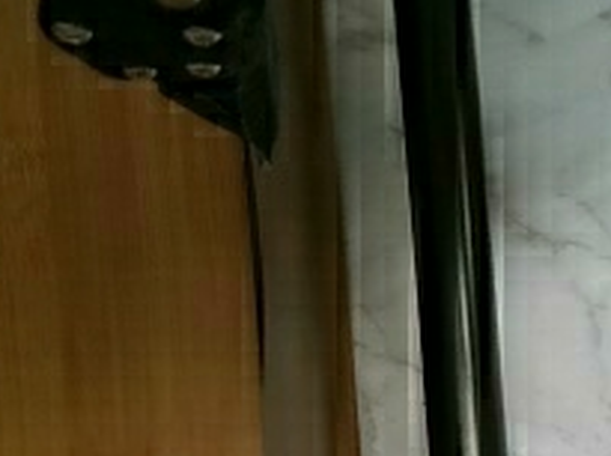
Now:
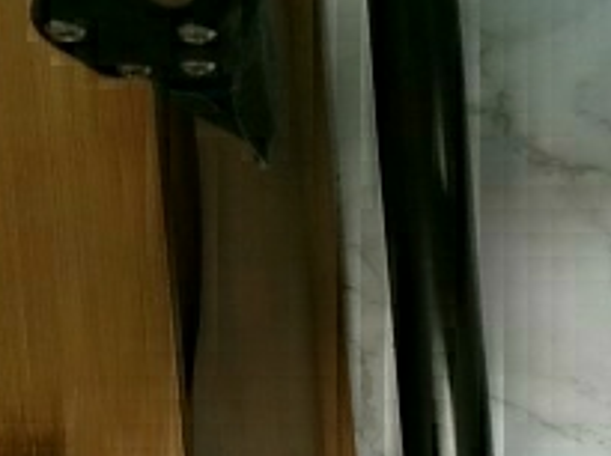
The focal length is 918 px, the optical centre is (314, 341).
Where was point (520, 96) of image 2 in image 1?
[509, 180]
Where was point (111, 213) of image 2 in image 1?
[200, 293]
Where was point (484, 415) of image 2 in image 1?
out of view
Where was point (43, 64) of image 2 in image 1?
[138, 163]
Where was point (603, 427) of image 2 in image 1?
out of view
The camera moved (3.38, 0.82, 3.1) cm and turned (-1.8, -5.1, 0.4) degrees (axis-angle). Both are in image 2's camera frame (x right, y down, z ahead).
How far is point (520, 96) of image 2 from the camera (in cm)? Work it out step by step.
Match in image 1: (509, 180)
Lens distortion: small
Corrected for the turn = (509, 180) rotated by (1.8, 5.1, -0.4) degrees = (597, 144)
Disparity in x = 597 - 520 = 77 px
Pixels from centre = 597 - 314 = 283 px
Depth = (focal length * move right - pixels from centre * move ahead) / disparity = (918 * 3.38 - 283 * 3.1) / 77 = (3102.84 - 877.3) / 77 = 2225.54 / 77 = 28.9 cm
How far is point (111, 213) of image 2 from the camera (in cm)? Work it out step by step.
Match in image 1: (200, 293)
Lens distortion: small
Corrected for the turn = (200, 293) rotated by (1.8, 5.1, -0.4) degrees = (282, 265)
Disparity in x = 282 - 111 = 171 px
Pixels from centre = 282 - 314 = -32 px
Depth = (focal length * move right - pixels from centre * move ahead) / disparity = (918 * 3.38 - (-32) * 3.1) / 171 = (3102.84 - (-99.2)) / 171 = 3202.04 / 171 = 18.7 cm
